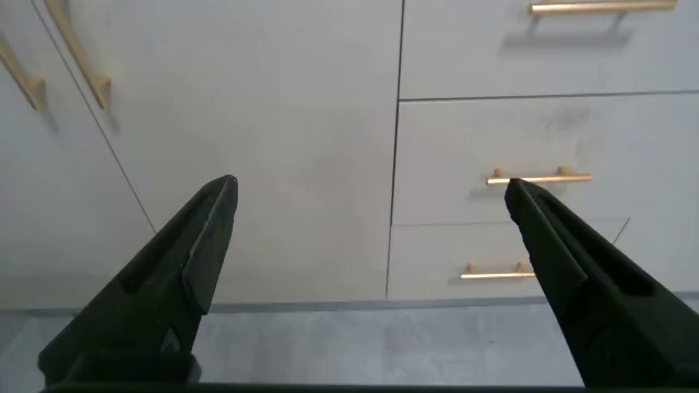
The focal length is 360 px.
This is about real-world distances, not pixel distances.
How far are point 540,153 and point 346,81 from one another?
29.7 cm

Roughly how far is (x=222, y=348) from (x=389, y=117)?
639 millimetres

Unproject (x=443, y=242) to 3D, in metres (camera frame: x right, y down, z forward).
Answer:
(0.177, 0.087, 0.661)

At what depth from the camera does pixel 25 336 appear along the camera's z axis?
0.843 m

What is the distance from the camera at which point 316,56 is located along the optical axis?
0.426m

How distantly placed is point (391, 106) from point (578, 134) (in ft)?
0.865

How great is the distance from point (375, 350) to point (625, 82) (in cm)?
64.5

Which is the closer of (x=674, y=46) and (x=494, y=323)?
(x=674, y=46)

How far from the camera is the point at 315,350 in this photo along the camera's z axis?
2.546 ft

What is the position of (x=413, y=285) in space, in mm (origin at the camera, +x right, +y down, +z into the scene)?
(140, 193, 770)

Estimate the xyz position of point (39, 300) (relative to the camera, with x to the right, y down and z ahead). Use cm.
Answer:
(-73.9, 25.2, 85.0)

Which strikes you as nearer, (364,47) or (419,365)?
(364,47)

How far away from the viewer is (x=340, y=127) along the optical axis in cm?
49.3

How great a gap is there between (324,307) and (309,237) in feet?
0.823

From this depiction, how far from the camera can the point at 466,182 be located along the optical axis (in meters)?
0.556

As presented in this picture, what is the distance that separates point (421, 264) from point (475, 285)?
0.146 metres

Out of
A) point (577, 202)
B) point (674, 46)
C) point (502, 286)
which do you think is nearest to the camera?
point (674, 46)

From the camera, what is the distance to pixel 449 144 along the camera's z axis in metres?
0.507

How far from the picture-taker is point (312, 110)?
47.8 cm

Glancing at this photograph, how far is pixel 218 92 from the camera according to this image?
46.5 centimetres

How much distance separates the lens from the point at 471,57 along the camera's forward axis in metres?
0.421

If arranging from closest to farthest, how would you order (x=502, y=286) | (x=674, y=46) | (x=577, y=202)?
1. (x=674, y=46)
2. (x=577, y=202)
3. (x=502, y=286)

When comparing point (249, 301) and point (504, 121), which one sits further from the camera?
point (249, 301)
